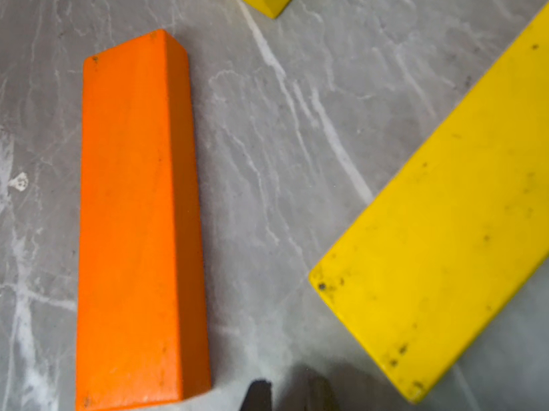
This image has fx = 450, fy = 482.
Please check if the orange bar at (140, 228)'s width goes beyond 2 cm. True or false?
true
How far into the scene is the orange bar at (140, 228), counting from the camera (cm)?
The depth is 11.2 cm.
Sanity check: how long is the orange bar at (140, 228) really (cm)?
About 8.9 cm, I think.
